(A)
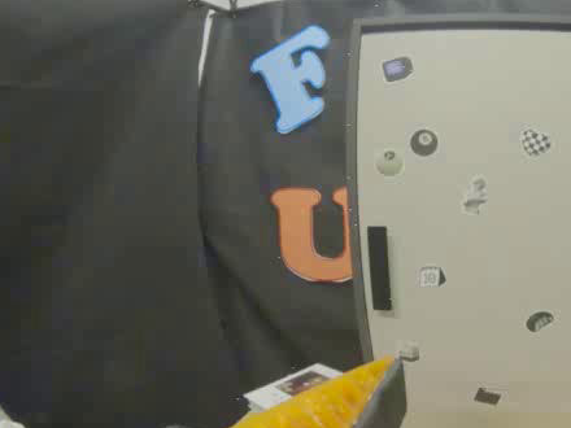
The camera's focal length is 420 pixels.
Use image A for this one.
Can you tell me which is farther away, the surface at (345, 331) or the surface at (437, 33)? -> The surface at (345, 331) is more distant.
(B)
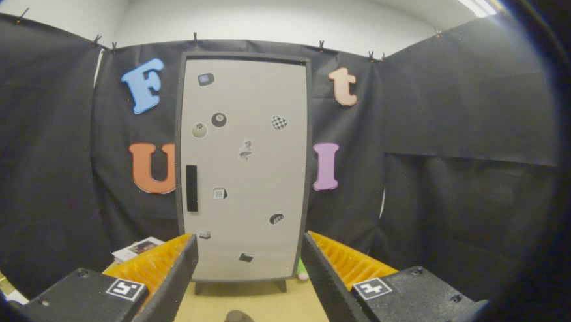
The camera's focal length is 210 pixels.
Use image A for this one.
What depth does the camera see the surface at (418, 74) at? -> It's roughly 0.59 meters from the lens.
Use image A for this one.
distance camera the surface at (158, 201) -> I'd estimate 1.29 meters.
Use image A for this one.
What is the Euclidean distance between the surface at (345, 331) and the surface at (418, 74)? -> Straight line: 0.92 meters.
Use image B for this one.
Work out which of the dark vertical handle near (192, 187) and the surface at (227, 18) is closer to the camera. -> Going with the dark vertical handle near (192, 187).
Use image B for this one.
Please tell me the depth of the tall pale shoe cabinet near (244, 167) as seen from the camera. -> 0.58 meters from the camera.
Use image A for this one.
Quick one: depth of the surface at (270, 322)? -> Depth: 1.35 meters.
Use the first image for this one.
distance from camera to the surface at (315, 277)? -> About 1.28 meters.
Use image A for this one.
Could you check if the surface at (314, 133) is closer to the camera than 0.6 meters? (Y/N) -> N
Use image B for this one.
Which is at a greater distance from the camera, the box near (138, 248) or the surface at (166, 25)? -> The surface at (166, 25) is the more distant one.
